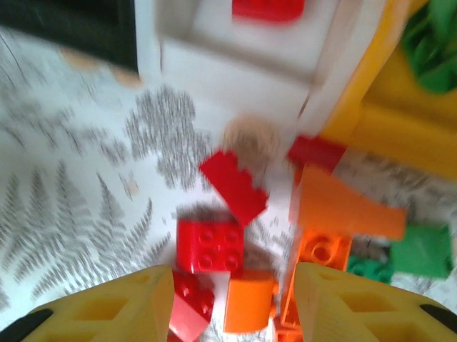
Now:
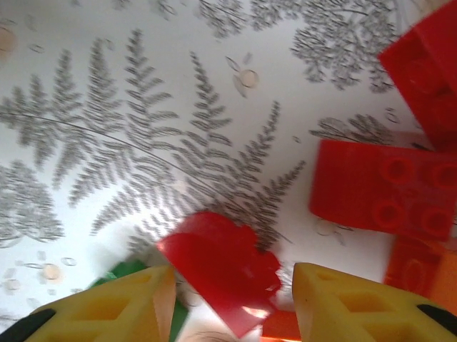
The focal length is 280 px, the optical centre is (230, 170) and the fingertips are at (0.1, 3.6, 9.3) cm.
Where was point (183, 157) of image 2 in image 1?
[96, 239]
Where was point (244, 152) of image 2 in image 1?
[134, 232]
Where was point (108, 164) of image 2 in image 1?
[45, 249]
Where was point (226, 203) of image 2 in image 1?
[125, 266]
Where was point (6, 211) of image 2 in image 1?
out of view
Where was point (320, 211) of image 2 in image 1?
[179, 264]
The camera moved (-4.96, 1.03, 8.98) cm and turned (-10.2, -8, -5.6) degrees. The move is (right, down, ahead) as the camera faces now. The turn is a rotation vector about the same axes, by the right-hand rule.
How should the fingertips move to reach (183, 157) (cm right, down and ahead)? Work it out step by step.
In image 1: (96, 239)
Lens distortion: too large to triangulate
Depth by eye: about 13.0 cm
Right of the camera = (x - centre x) * depth / focal length = (183 - 230) * 13.0 / 280 = -2.2 cm
Down from the camera = (y - centre y) * depth / focal length = (157 - 170) * 13.0 / 280 = -0.6 cm
From the fingertips = (right, down, depth) - fingertips = (-2.2, -0.6, 13.0) - (0.1, 3.6, 9.3) = (-2.3, -4.2, 3.7) cm
If I closed now, would that point be between the fingertips? no
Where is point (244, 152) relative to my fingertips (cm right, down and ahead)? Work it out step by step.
In image 1: (134, 232)
Lens distortion: small
Without the rotation = (134, 232) rotated by (10.2, 8, 5.6) degrees = (175, 173)
Shift in x = 175 - 244 = -69 px
Pixels from centre = 175 - 230 = -55 px
Depth = (focal length * move right - pixels from centre * move ahead) / shift = (280 * (-4.96) - (-55) * 8.98) / (-69) = (-1388.8 - (-493.9)) / (-69) = -894.9 / (-69) = 13.0 cm
Right of the camera = (x - centre x) * depth / focal length = (244 - 230) * 13.0 / 280 = 0.7 cm
Down from the camera = (y - centre y) * depth / focal length = (152 - 170) * 13.0 / 280 = -0.8 cm
From the fingertips = (right, down, depth) - fingertips = (0.7, -0.8, 13.0) - (0.1, 3.6, 9.3) = (0.6, -4.4, 3.7) cm
If I closed now, would that point be between the fingertips? no
